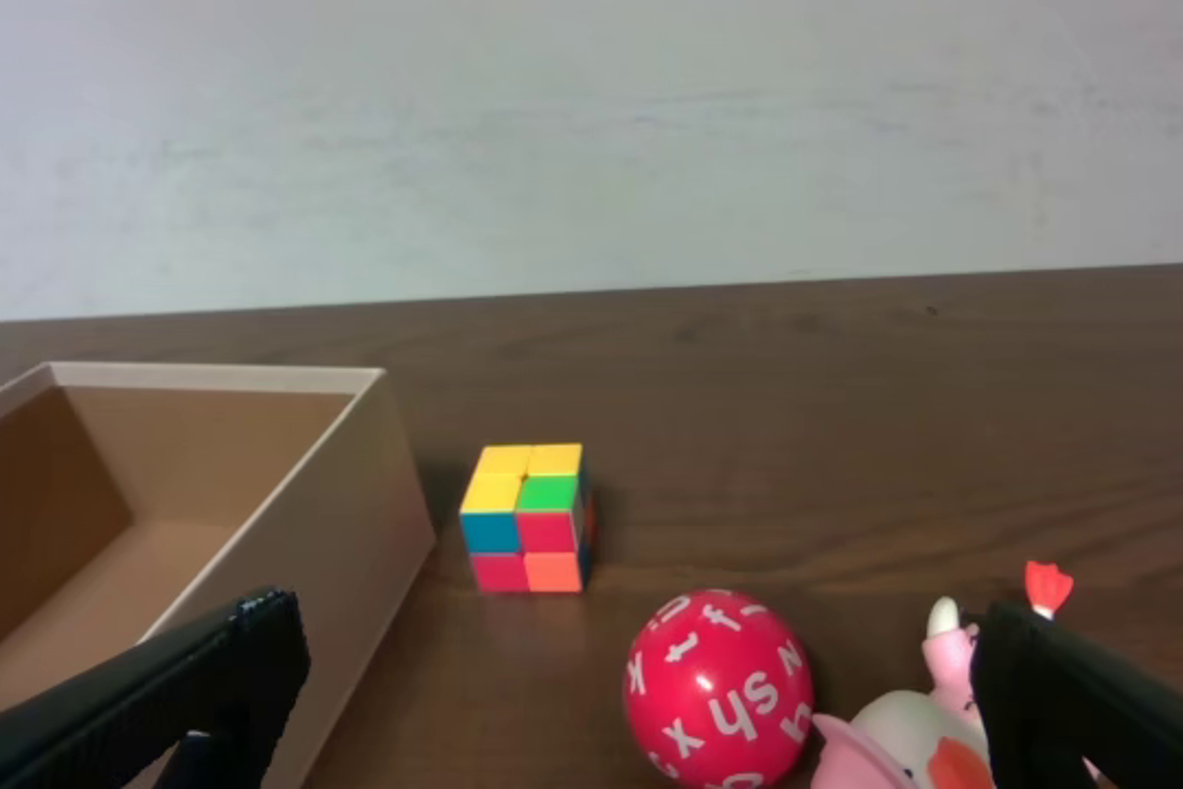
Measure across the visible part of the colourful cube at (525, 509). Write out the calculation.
Real size: about 6.7 cm
Edge pixels: (525, 446), (525, 590)
Size in pixels = 590 - 446 = 144 px
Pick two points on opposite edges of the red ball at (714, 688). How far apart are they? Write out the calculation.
Real size: about 5.9 cm
Edge pixels: (625, 688), (811, 688)
Size in pixels = 811 - 625 = 186 px
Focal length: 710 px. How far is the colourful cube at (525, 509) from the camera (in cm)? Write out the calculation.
Depth = focal length * real size / size in pixels = 710 * 6.7 / 144 = 33.0 cm
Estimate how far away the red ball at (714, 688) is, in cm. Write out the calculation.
Depth = focal length * real size / size in pixels = 710 * 5.9 / 186 = 22.5 cm
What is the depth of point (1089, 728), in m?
0.068
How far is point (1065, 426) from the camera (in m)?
0.407
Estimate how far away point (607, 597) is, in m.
0.326
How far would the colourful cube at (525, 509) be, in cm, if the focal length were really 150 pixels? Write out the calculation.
Depth = focal length * real size / size in pixels = 150 * 6.7 / 144 = 7.0 cm
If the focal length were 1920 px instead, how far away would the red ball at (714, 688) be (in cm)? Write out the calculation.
Depth = focal length * real size / size in pixels = 1920 * 5.9 / 186 = 60.9 cm
